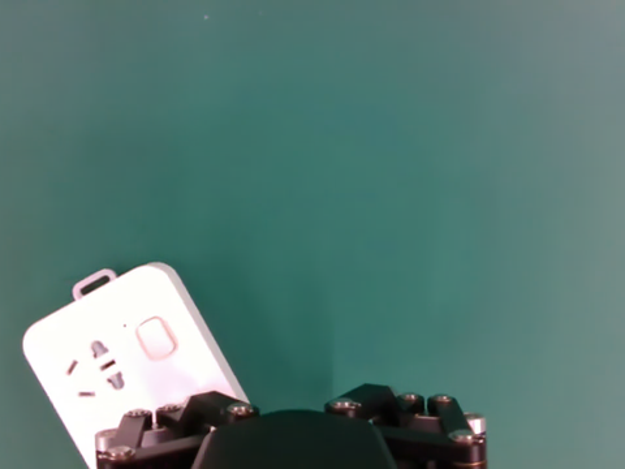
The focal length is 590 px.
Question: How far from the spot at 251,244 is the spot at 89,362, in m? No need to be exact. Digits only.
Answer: 0.09

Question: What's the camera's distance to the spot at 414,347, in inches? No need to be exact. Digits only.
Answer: 12

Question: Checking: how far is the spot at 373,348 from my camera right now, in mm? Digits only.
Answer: 298

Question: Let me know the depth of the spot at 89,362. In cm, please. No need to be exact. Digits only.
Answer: 26

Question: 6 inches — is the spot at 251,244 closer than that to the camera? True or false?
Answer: False

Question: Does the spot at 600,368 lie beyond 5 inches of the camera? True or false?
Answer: True

